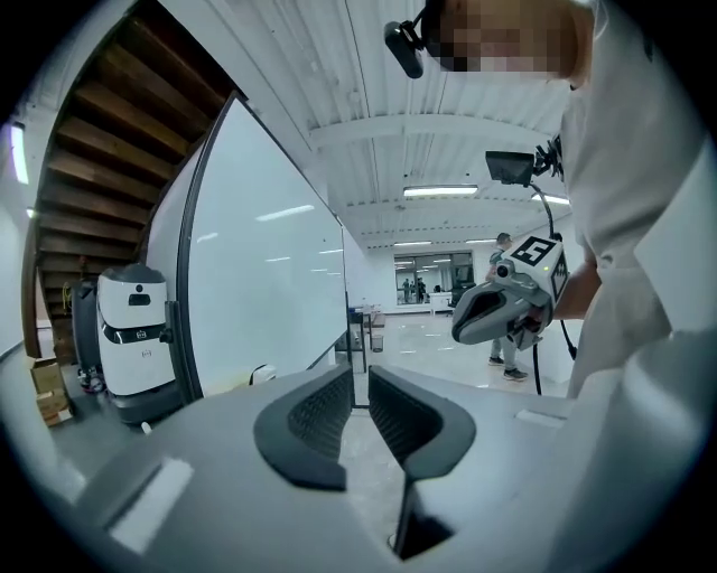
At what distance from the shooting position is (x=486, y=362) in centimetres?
205.7

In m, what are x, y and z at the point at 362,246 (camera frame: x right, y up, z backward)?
(0.104, 0.997, -4.212)

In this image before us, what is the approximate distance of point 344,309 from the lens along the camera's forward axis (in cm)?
133.7

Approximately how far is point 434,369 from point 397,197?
3065 mm

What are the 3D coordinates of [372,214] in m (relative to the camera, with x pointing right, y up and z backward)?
(0.294, 1.490, -3.338)

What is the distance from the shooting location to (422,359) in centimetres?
247.9

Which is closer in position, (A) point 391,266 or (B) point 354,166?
(B) point 354,166

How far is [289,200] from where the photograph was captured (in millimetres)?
620

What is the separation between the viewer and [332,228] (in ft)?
3.797

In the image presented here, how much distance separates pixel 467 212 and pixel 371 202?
223.9cm

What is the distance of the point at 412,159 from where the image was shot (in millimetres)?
1973

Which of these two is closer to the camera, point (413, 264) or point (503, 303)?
point (503, 303)

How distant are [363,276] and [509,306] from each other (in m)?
4.132

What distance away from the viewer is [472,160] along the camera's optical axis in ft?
6.090

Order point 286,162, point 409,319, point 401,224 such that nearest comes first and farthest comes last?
1. point 286,162
2. point 401,224
3. point 409,319

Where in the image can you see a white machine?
(132, 335)

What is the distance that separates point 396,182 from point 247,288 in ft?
9.608

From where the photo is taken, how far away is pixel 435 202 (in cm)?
311.6
